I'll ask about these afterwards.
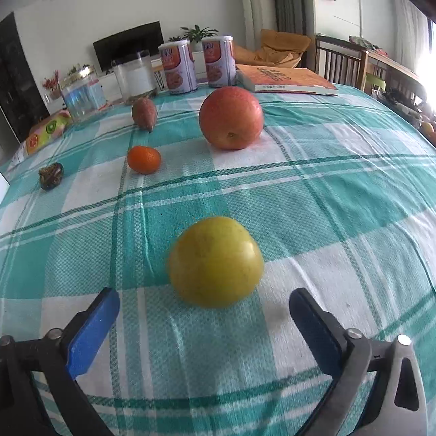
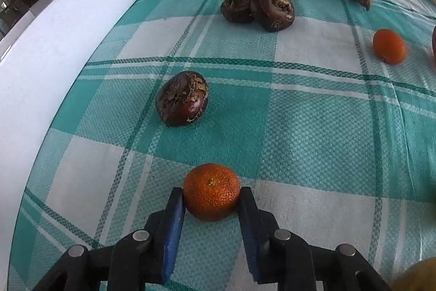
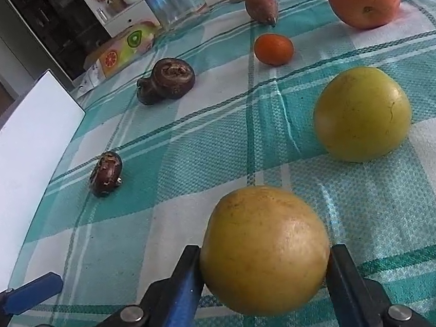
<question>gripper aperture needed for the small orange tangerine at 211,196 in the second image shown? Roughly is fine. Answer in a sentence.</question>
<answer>It measures about 3 centimeters.</answer>
